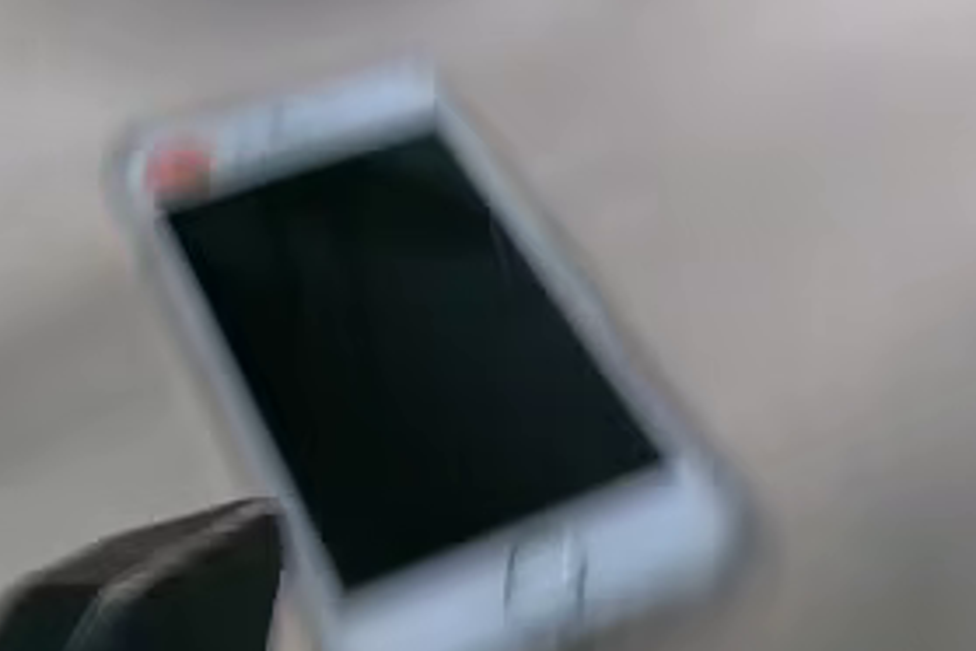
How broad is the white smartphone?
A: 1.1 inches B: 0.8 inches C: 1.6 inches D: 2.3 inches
D: 2.3 inches
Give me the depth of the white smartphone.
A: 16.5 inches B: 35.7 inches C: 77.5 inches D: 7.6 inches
D: 7.6 inches
